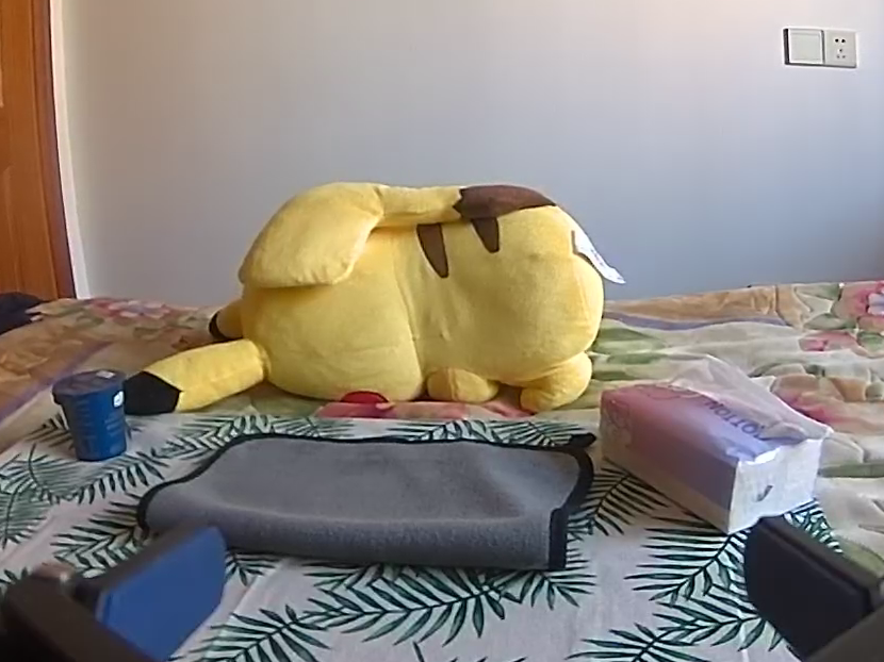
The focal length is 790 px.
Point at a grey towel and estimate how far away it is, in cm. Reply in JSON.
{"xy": [452, 503], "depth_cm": 51.2}
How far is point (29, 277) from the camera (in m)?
1.73
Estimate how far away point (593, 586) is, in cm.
43.6
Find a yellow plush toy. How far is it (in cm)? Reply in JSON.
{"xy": [369, 287], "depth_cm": 76.4}
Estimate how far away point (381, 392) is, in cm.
77.0
